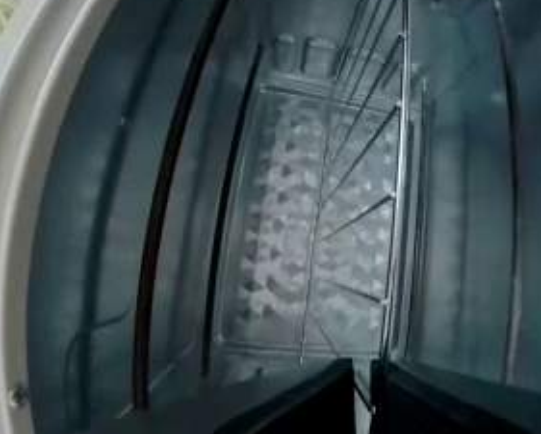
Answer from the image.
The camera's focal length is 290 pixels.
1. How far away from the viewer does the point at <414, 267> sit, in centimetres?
28.3 cm from the camera.
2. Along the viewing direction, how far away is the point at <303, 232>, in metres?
About 0.314 m from the camera.
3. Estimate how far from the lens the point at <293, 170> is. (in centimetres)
The point at <293, 170> sits about 32.2 cm away.
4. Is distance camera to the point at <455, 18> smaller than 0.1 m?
Nope.
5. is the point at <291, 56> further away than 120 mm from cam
Yep.
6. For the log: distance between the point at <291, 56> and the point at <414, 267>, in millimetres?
About 264 mm apart.
